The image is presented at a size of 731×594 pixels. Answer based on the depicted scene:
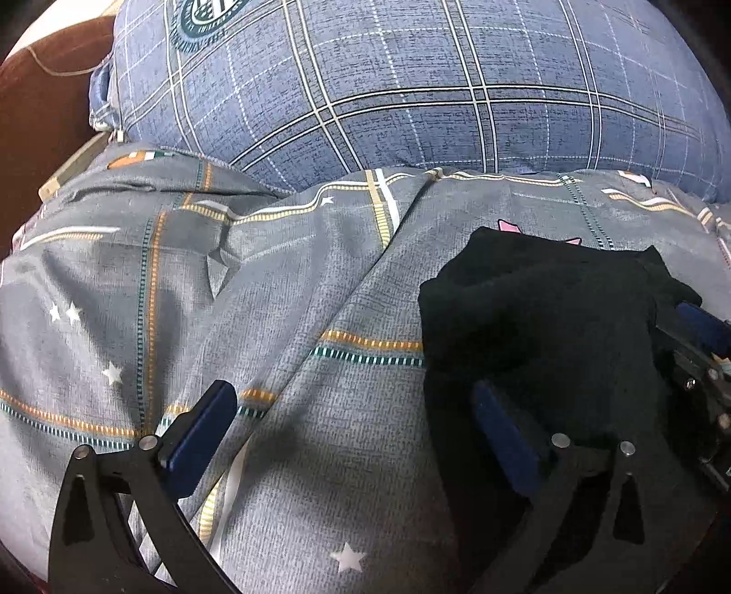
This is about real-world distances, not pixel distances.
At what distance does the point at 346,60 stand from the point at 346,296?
231 millimetres

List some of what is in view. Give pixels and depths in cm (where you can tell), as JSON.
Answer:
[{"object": "large blue plaid pillow", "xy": [434, 92], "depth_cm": 20.9}, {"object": "pants", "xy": [548, 315]}, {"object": "sheet", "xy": [229, 297], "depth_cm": 20.1}]

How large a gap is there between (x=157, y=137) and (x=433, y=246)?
34.9cm

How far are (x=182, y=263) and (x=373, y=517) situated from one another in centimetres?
22.6

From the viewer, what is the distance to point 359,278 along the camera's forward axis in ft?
0.55

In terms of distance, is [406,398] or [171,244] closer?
[406,398]

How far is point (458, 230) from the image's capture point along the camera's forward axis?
0.615ft

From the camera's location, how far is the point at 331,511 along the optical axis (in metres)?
0.10

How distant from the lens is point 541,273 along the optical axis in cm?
11.0

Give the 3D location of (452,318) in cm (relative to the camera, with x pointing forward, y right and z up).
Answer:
(12.1, 4.5, -0.8)

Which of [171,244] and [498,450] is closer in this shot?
[498,450]

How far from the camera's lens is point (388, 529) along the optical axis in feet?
0.30

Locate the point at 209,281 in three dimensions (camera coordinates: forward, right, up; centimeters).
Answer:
(22.2, -12.3, 1.5)

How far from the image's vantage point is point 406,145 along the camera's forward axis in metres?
0.26

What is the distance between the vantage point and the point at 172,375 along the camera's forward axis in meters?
0.17

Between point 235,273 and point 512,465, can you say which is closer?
point 512,465

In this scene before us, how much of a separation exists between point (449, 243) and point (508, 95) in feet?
0.63

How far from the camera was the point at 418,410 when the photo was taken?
0.12 m
